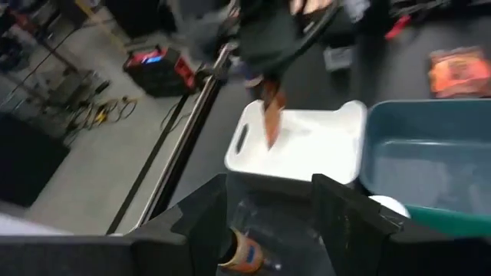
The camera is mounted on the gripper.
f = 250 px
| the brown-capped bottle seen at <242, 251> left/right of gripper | left |
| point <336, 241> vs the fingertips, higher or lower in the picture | lower |
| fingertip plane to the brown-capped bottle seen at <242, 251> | 14.8 cm |
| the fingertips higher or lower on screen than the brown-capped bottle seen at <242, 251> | higher |
